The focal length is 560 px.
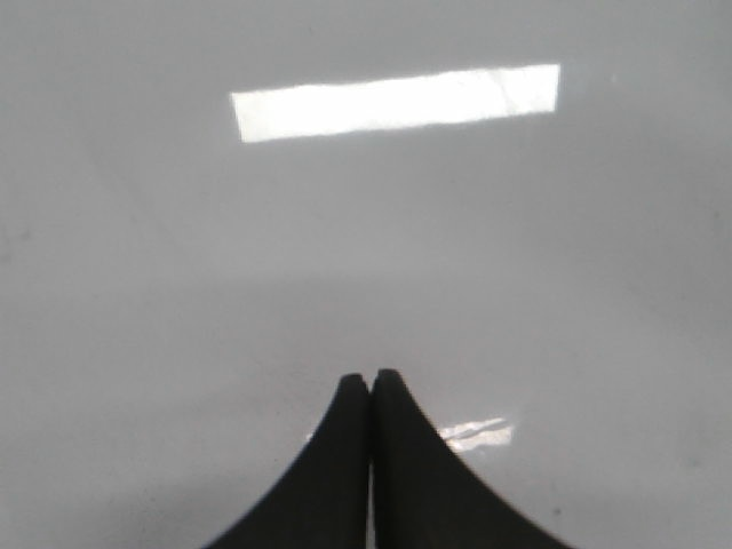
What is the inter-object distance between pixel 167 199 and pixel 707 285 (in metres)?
0.187

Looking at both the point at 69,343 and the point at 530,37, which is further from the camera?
the point at 530,37

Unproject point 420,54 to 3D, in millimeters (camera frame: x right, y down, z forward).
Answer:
(19, -78, 211)

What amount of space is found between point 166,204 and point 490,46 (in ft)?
0.434

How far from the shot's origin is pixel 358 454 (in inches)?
3.26

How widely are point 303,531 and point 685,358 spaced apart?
0.539 feet

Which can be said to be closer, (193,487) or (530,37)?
(193,487)

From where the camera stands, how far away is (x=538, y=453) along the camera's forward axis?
179 mm

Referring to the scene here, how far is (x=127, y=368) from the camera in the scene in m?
0.184

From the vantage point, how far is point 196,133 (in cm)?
20.2

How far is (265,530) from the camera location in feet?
0.213

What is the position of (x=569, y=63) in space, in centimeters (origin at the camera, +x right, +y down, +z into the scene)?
(7.4, -7.4, 21.0)

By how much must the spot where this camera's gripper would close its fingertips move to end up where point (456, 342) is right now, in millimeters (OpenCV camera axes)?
(28, -5, 69)

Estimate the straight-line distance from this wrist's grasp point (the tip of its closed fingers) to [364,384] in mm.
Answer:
13

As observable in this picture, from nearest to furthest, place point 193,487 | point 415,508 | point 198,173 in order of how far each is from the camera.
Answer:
point 415,508, point 193,487, point 198,173

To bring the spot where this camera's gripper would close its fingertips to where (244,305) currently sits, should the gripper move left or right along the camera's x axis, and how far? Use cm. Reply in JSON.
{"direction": "left", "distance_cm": 4.3}

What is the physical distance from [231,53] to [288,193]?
0.060 metres

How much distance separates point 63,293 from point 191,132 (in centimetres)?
7.0

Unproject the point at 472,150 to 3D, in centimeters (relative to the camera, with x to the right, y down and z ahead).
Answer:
(3.7, -4.0, 20.1)

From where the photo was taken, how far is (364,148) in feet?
0.661

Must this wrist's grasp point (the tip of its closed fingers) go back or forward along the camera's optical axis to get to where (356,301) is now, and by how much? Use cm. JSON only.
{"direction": "forward", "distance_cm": 7.2}

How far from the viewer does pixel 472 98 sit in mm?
204

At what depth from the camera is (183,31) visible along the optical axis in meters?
0.211

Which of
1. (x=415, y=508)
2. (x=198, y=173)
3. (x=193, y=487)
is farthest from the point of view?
(x=198, y=173)

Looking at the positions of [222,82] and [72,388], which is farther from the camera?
[222,82]

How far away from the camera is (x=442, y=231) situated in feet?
0.637

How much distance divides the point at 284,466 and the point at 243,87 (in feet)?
0.438
